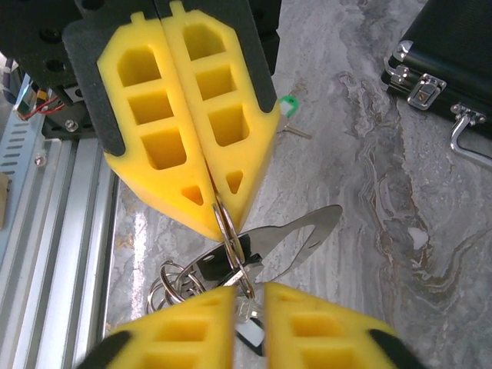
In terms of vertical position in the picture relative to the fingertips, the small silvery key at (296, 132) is further up.
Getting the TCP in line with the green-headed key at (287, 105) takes 0.048 m to the right and 0.004 m up.
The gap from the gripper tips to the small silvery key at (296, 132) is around 0.273 m.
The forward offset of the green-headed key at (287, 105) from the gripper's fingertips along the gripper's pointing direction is 0.296 m.
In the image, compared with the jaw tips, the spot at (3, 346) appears lower.
